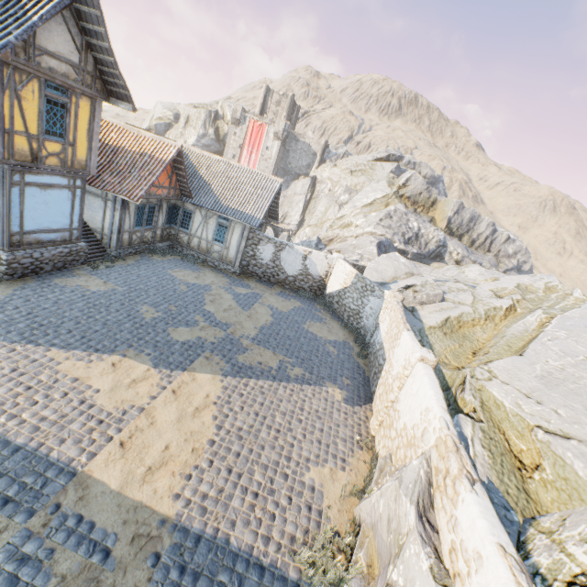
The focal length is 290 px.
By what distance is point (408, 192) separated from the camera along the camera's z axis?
117ft

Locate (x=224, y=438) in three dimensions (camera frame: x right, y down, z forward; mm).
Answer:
(-1795, 3769, 7609)

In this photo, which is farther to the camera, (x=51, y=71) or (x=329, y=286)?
(x=329, y=286)

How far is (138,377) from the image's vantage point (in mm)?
8523

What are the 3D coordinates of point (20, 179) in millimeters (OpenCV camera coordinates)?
(-9311, -3897, 10016)

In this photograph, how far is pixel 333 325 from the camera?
55.3 feet

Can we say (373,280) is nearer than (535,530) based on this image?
No

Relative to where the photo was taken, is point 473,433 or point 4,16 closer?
point 473,433

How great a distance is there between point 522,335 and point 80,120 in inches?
793

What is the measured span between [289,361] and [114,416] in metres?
6.33

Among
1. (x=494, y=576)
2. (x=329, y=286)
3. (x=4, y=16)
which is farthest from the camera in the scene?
(x=329, y=286)

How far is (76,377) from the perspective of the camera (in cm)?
783

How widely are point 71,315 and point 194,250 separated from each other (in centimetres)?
993

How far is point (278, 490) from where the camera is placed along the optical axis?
6.83 m

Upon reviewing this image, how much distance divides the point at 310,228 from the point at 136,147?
29447mm

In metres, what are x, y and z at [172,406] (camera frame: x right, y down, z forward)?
(-3.28, 3.08, 7.99)

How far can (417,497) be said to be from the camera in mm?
5336

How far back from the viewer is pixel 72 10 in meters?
9.63

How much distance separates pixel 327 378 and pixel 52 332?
9441 mm

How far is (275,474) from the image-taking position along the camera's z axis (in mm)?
7168

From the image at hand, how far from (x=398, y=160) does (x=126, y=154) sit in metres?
45.2

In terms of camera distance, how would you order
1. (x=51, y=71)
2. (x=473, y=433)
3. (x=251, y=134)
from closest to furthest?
(x=473, y=433) < (x=51, y=71) < (x=251, y=134)

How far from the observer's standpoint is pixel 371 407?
1091 cm
